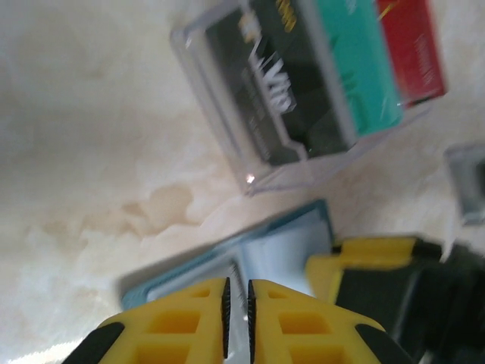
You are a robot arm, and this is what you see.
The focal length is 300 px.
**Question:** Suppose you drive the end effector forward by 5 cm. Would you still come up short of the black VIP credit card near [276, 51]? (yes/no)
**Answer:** yes

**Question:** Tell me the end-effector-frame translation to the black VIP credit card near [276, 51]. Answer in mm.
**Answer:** Move the gripper 19 mm right, 66 mm up and 102 mm forward.

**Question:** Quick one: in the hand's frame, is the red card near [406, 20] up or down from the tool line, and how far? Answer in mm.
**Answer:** The up/down move of the end effector in its own frame that lines it up with the red card near [406, 20] is 82 mm up.

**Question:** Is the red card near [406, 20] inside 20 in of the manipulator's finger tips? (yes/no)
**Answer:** yes

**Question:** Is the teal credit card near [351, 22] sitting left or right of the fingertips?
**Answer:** For the teal credit card near [351, 22], it's right.

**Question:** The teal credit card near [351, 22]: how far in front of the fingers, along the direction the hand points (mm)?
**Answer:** Something like 108 mm.

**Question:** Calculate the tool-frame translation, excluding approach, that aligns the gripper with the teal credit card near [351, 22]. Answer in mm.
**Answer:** To center the teal credit card near [351, 22] on the tool axis, the gripper moves 58 mm right and 80 mm up.

